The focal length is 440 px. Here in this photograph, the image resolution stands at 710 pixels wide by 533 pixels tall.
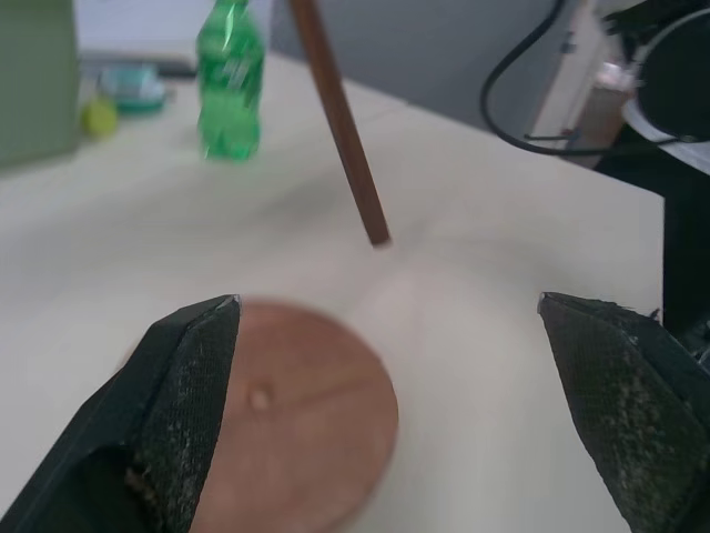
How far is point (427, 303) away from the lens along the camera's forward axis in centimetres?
32.4

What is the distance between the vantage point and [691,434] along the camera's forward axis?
5.8cm

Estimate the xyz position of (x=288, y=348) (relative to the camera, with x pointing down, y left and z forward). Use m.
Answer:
(0.046, 0.038, 0.253)

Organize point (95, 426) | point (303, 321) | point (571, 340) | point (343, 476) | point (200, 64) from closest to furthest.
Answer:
1. point (95, 426)
2. point (571, 340)
3. point (343, 476)
4. point (303, 321)
5. point (200, 64)

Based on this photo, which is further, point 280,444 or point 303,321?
point 303,321

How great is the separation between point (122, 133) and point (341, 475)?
45.0 centimetres

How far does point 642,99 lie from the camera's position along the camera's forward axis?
0.25m

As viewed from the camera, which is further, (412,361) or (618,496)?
(412,361)

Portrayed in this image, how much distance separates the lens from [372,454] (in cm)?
20.8

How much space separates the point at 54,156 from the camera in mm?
405

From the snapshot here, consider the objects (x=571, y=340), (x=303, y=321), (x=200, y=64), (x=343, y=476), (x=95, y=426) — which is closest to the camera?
(x=95, y=426)

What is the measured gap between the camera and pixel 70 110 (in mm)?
391

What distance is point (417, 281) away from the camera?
34.5 centimetres

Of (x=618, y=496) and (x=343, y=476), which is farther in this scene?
(x=343, y=476)

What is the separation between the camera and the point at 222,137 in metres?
0.44

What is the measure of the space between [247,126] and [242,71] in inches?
2.15

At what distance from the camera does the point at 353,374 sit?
0.805ft

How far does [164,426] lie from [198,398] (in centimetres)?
1.2

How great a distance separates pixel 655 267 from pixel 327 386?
366 mm

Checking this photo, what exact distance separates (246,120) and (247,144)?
0.03m

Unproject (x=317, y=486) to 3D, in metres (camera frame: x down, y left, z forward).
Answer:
(0.097, 0.016, 0.192)

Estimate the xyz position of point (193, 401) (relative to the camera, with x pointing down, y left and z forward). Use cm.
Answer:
(2.2, 2.7, 7.2)

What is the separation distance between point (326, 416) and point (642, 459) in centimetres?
17.1
